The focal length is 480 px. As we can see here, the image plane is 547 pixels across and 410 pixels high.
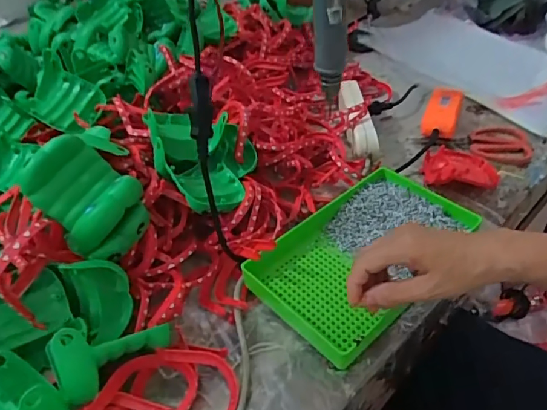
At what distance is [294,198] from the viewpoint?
1.991ft

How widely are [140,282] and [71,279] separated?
63mm

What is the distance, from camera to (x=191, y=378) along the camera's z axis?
43.5cm

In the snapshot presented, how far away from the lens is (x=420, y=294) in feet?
1.272

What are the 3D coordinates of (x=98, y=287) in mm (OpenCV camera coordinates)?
(-168, 80, 475)

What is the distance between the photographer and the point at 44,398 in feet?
1.230

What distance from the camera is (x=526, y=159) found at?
648mm

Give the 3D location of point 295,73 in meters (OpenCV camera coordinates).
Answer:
(0.038, -0.224, 0.816)

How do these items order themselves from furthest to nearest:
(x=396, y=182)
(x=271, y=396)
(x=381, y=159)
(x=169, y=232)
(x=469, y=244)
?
(x=381, y=159)
(x=396, y=182)
(x=169, y=232)
(x=271, y=396)
(x=469, y=244)

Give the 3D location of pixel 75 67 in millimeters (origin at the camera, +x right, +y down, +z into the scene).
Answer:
(-312, -218, 782)

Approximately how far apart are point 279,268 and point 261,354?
0.328 ft

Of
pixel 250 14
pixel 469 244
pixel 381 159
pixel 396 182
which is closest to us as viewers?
pixel 469 244

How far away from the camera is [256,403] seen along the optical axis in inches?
16.87

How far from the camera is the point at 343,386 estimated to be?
43.7 cm

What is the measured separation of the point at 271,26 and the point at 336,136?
25.7 centimetres

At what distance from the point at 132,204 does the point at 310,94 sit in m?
0.389

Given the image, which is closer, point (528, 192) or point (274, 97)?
point (528, 192)

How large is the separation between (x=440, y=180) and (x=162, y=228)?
1.133ft

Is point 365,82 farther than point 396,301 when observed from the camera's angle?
Yes

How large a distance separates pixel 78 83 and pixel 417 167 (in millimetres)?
464

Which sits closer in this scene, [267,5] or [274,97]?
[274,97]

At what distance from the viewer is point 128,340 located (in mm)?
417

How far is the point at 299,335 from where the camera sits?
0.470 metres
